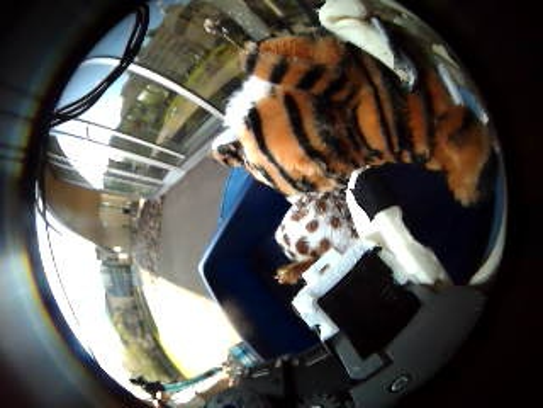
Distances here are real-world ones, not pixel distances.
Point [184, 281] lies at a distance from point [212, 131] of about 2.62 m.
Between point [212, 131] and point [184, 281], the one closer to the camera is point [212, 131].
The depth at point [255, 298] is 0.16 m.
